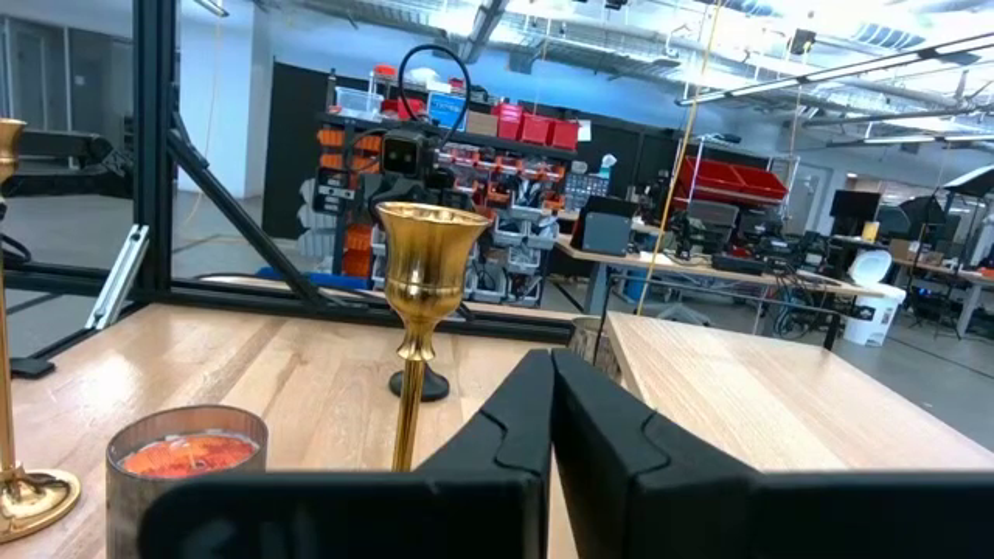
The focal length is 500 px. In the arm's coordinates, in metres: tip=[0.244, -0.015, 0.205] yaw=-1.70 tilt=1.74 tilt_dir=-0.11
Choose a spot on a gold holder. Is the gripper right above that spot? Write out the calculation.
Gold holder: pixel (39, 494)
Spot straight below the gripper: below the picture
Offset right in the picture ≈ -0.280 m
Offset up in the picture ≈ 0.182 m
Picture right, in the arm's axes = (cos(yaw), sin(yaw)) = (cos(-1.70), sin(-1.70)) = (-0.129, -0.992)
Picture up, in the arm's axes = (-sin(yaw), cos(yaw)) = (0.992, -0.129)
Move = offset right × picture right + offset up × picture up = -0.280 × (-0.129, -0.992) + 0.182 × (0.992, -0.129) = (0.217, 0.254) m
New position = tip + move = (0.244, -0.015) + (0.217, 0.254) = (0.461, 0.239) m
Length of the move = √(0.217² + 0.254²) = 0.334 m
Lined up (within 0.02 m)? 0.334 ≥ 0.02, so no
